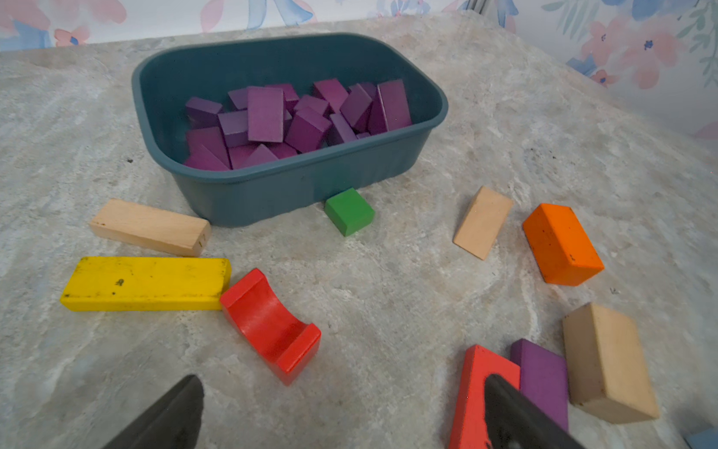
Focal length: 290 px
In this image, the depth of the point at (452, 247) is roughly 252 millimeters.
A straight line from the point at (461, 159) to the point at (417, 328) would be 192 millimeters long.
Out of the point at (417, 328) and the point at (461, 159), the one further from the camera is the point at (461, 159).
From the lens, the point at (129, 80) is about 309 millimeters away.
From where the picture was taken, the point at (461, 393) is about 179 millimeters away.
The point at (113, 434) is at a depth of 143 millimeters.
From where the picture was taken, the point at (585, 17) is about 547 millimeters away.
